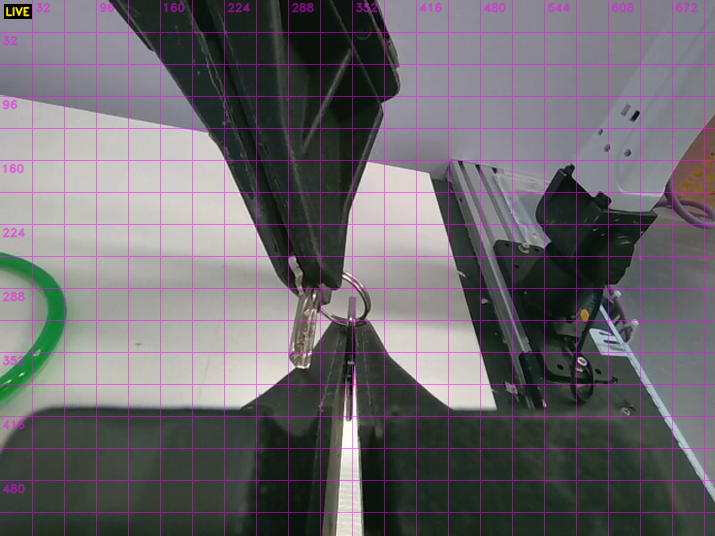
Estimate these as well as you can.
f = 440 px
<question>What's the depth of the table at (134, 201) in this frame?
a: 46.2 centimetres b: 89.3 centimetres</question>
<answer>a</answer>
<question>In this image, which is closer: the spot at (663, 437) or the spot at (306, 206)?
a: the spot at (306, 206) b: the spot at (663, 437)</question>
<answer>a</answer>
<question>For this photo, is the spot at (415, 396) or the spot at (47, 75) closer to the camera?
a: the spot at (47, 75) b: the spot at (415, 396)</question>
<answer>b</answer>
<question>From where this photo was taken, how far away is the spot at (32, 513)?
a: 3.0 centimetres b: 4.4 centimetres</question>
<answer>a</answer>
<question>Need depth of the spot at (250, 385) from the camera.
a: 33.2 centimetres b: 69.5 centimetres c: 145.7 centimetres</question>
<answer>a</answer>
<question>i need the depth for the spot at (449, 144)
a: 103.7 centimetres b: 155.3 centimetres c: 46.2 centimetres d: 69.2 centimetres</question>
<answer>d</answer>
